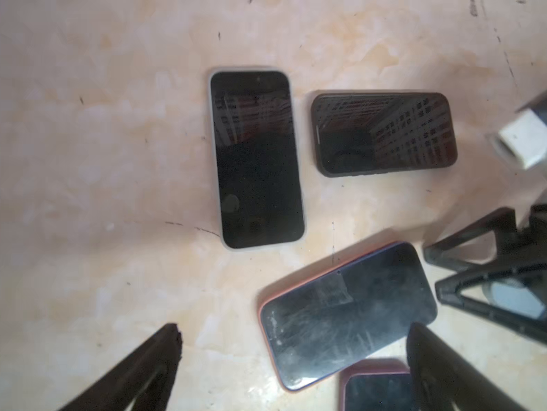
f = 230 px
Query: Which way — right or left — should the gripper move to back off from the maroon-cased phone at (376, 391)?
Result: left
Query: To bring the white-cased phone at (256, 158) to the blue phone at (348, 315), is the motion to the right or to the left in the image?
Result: right
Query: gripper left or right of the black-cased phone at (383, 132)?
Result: left
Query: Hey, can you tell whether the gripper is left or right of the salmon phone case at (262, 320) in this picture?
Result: right
